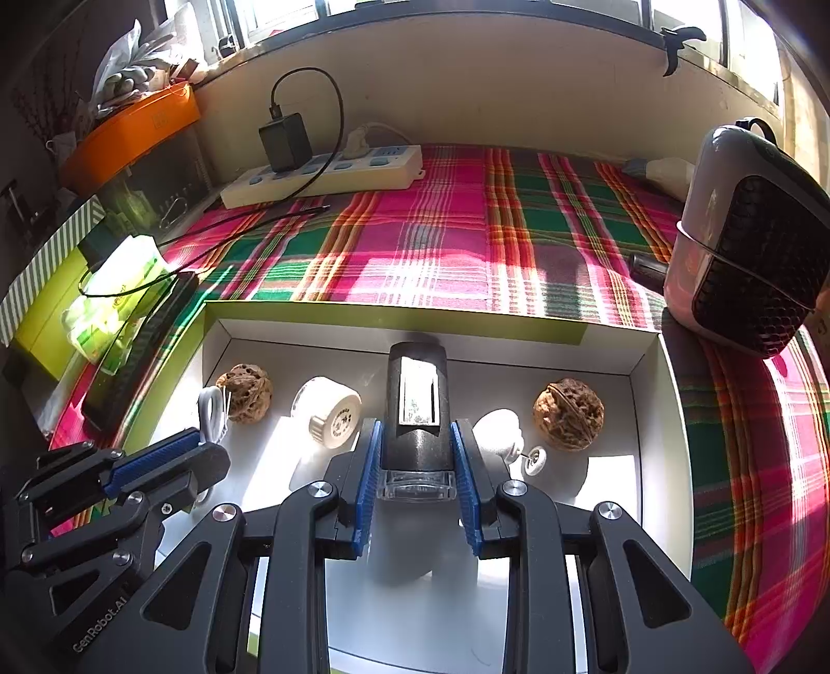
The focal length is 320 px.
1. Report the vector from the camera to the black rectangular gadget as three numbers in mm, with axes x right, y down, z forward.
2, 22, 119
